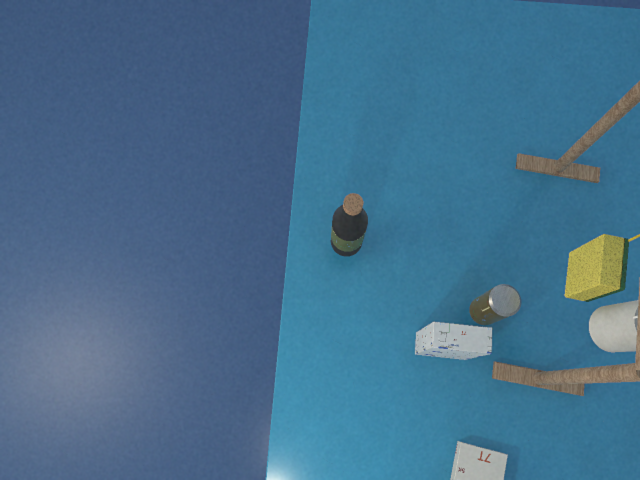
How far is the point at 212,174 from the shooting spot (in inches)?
70.19

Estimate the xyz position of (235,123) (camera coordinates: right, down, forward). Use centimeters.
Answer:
(-26.6, -36.7, 182.7)

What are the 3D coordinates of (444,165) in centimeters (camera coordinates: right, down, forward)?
(24.5, -14.6, 114.0)

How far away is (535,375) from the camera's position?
101.7 centimetres

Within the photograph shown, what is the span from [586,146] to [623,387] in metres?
0.433

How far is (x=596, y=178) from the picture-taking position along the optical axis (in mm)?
1121

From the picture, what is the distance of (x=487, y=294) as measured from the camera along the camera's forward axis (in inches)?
37.72

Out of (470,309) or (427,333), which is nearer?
(427,333)

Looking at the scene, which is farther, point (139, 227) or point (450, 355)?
point (139, 227)

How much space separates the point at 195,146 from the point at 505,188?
102.8 cm

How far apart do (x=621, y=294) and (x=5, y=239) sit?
1.636 m

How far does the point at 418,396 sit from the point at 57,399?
1.089 m

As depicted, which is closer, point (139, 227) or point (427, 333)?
point (427, 333)

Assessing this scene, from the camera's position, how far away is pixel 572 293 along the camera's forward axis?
33.81 inches

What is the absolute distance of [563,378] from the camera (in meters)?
0.899

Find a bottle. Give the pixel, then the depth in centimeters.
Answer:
(349,226), 93.4 centimeters

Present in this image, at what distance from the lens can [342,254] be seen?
1081 mm

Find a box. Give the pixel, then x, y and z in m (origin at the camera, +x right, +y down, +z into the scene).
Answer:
(453, 341), at (0.204, 0.155, 0.887)

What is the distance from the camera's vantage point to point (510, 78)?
118.9cm
